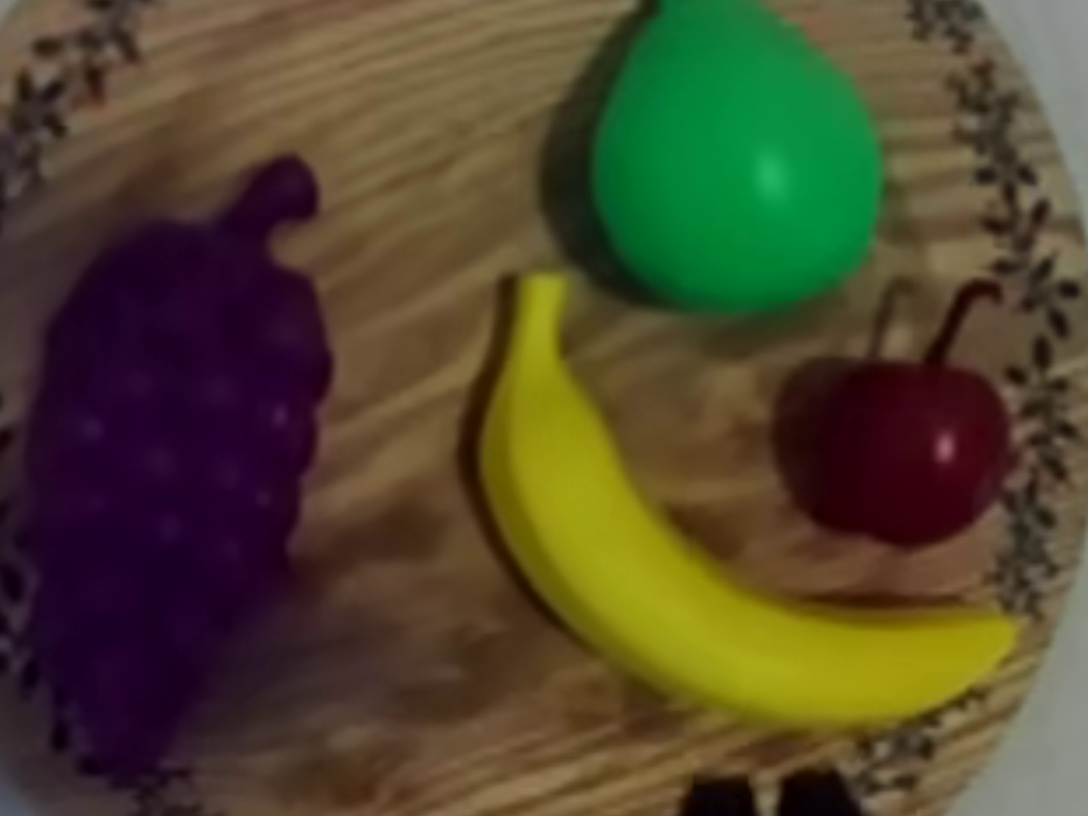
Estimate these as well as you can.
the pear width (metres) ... 0.072
